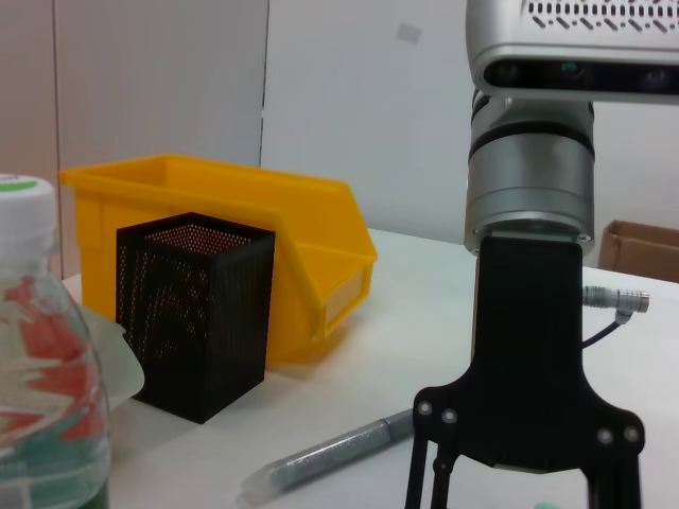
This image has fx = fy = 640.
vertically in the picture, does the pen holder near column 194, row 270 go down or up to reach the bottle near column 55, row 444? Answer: down
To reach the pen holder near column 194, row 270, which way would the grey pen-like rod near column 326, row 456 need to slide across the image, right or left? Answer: left
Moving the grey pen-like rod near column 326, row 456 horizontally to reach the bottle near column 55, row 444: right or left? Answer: left
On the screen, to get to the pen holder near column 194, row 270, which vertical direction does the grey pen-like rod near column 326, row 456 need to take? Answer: up
